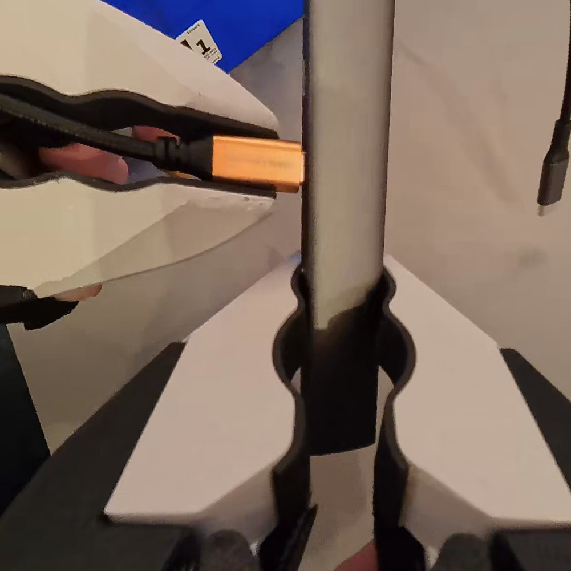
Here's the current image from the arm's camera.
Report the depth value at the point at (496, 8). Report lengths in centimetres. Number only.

28.2

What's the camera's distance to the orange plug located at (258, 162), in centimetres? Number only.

10.9

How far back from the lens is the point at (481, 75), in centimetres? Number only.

26.6

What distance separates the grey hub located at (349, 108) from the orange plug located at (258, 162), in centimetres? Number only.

2.6

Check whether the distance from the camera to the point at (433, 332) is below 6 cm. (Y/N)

N

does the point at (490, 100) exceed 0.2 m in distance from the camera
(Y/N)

Y

